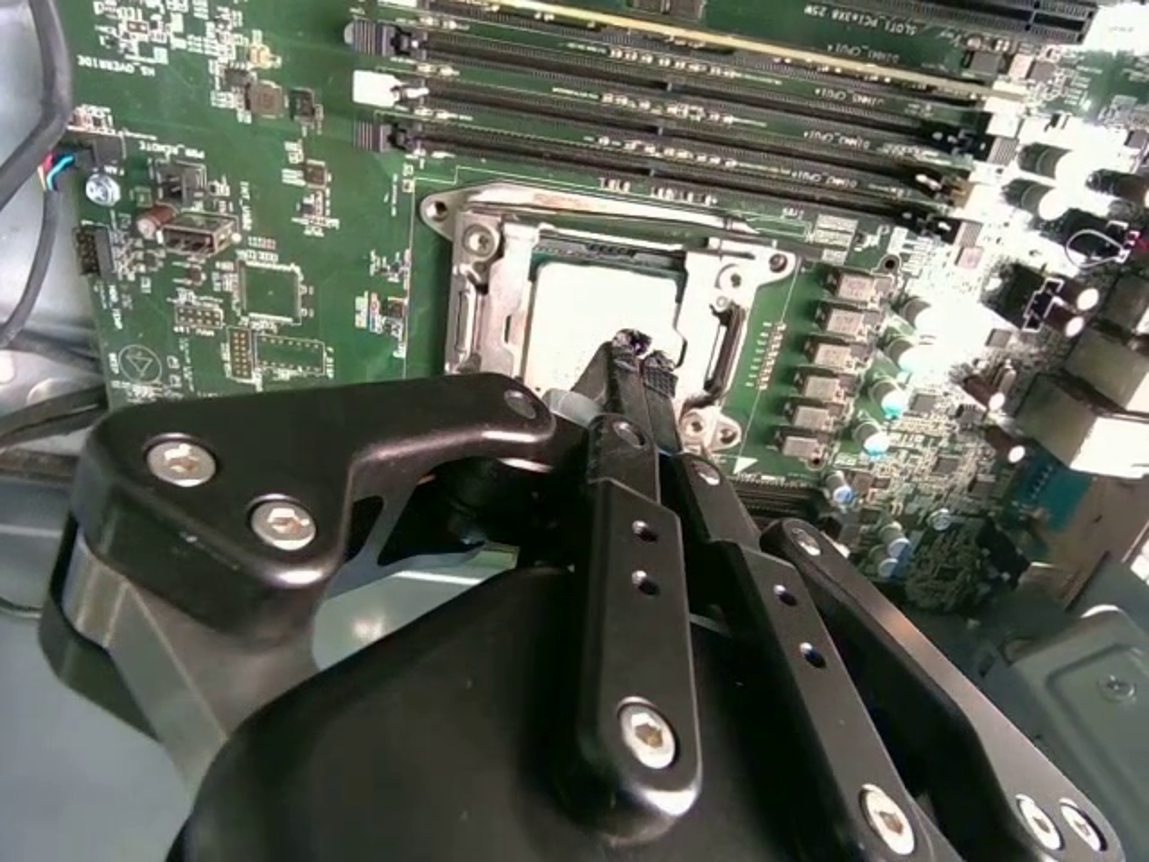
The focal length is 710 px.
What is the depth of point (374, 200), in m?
0.188
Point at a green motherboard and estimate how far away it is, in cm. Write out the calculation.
Pixel: (864, 207)
Opposite edges: (94, 303), (1135, 303)
Size in pixels = 1135 - 94 = 1041 px
Physical size ≈ 29.4 cm
Distance = focal length × physical size / size in pixels = 710 × 29.4 / 1041 = 20.1 cm
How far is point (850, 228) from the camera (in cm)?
19.4
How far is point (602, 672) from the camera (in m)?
0.067
